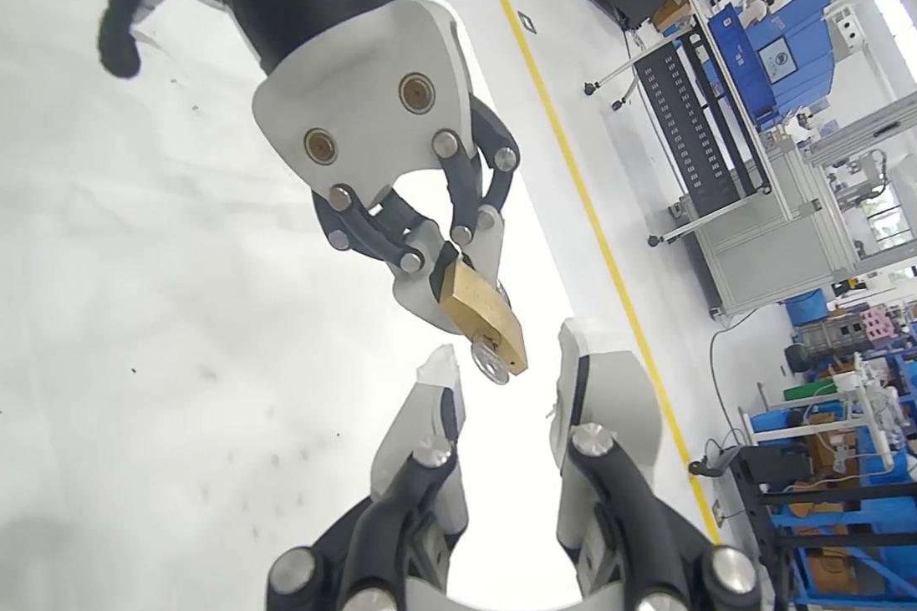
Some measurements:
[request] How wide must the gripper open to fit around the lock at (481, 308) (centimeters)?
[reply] 2.4
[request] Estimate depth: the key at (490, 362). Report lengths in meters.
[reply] 0.178
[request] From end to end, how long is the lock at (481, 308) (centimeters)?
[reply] 5.0
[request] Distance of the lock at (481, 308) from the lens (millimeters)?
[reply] 160
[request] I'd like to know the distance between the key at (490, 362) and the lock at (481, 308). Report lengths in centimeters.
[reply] 2.9
